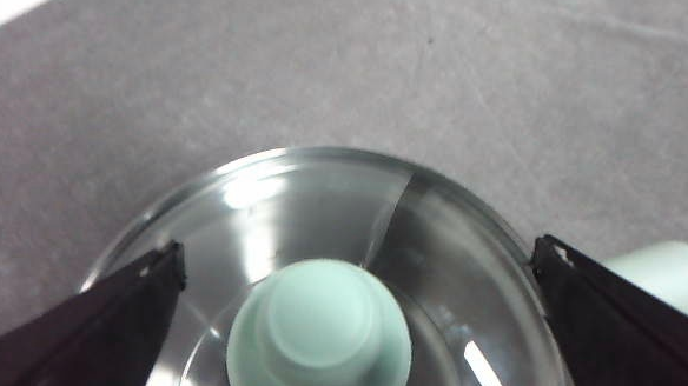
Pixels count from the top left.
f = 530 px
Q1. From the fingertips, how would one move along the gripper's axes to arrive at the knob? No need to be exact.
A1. left 0 inches; down 1 inch; back 0 inches

